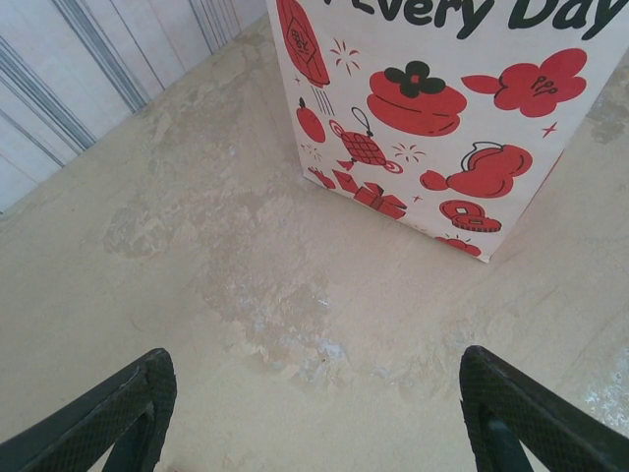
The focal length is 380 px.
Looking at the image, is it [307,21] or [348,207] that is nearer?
[307,21]

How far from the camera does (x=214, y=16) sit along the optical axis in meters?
0.509

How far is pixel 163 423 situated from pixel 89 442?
0.029 metres

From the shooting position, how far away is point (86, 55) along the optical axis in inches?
16.72

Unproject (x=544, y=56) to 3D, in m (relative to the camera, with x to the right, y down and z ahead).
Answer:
(0.103, -0.078, 0.166)

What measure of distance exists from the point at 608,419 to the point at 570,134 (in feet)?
0.754

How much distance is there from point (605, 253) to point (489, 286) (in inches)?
4.38

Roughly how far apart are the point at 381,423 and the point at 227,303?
0.174m

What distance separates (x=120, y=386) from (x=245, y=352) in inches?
11.16

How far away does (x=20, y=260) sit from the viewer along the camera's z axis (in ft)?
1.385

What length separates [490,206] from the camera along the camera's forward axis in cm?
28.1

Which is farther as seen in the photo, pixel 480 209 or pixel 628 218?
pixel 628 218

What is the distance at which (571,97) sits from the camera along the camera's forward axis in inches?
7.25

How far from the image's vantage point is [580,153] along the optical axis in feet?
1.298

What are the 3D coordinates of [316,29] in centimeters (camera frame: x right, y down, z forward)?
(0.4, -11.4, 21.4)

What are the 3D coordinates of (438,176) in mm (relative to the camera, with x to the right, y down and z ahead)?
(91, -40, 271)

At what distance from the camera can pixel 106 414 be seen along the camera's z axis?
0.225 feet

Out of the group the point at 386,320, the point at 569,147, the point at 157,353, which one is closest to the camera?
the point at 157,353

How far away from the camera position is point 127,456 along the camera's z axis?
0.081 meters

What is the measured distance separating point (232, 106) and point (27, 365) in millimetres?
359

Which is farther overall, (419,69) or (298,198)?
(298,198)

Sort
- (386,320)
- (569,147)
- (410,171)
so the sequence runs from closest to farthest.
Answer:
(410,171) < (386,320) < (569,147)

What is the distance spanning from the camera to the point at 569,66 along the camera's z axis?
0.169 metres
